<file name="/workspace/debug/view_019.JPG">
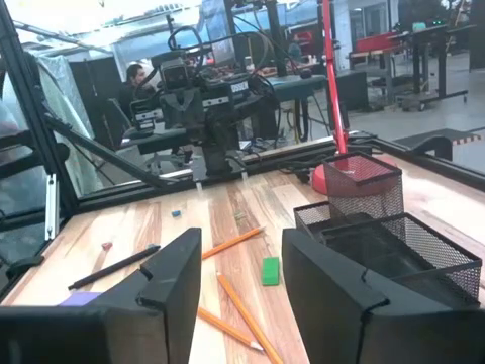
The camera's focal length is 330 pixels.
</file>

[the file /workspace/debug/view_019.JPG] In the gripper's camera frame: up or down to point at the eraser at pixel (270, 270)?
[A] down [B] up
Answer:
A
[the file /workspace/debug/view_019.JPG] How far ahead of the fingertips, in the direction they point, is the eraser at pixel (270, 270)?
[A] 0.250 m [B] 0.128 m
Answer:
A
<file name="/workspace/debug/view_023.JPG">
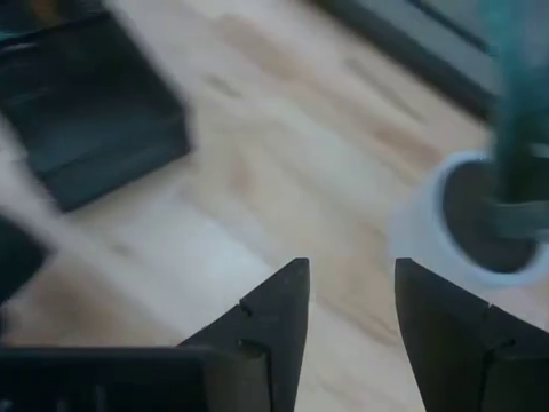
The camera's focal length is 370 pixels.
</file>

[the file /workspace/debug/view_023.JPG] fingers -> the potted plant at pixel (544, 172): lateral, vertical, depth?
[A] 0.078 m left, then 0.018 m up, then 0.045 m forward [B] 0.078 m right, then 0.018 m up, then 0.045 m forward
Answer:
B
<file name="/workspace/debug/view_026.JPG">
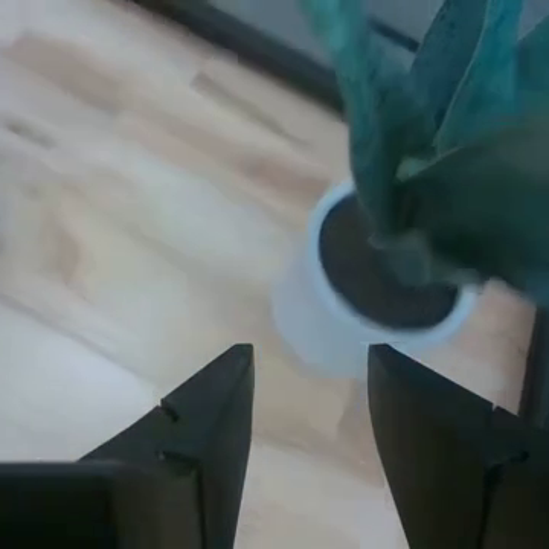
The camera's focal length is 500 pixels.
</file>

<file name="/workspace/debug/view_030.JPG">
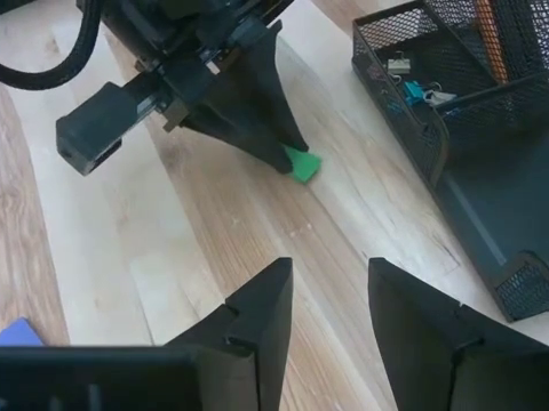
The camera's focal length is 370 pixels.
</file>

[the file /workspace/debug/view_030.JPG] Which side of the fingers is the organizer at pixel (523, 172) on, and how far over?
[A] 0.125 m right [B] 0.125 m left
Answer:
A
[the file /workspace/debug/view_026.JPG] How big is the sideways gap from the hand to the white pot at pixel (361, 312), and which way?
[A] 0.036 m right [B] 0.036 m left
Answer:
A
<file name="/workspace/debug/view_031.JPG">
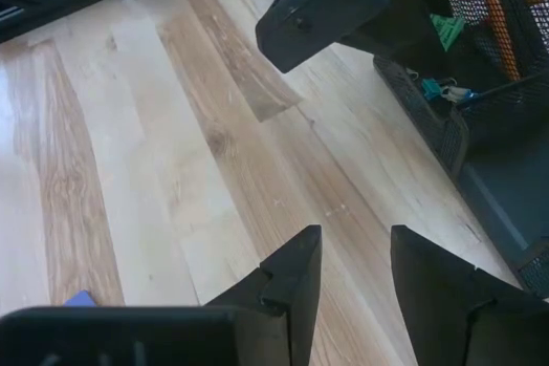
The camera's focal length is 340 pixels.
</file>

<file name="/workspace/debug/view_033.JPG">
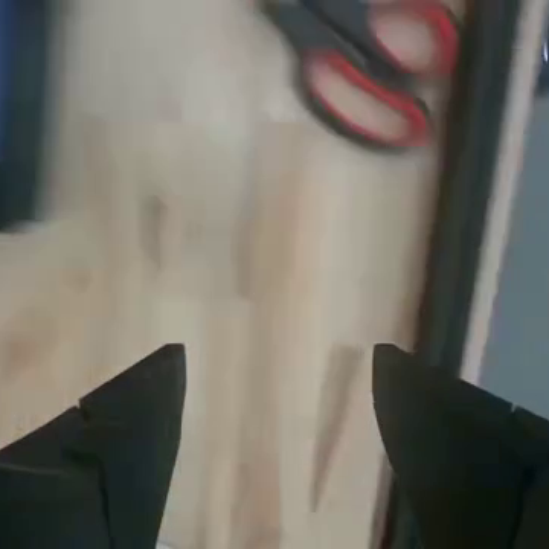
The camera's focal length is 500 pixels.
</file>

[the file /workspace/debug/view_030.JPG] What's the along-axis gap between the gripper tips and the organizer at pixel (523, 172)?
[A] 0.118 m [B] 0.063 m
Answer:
A
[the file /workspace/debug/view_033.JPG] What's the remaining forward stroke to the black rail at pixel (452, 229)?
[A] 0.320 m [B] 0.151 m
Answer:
B
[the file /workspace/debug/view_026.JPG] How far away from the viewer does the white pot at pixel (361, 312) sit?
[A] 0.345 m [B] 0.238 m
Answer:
B
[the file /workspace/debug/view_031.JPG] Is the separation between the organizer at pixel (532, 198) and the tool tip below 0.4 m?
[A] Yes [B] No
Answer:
A
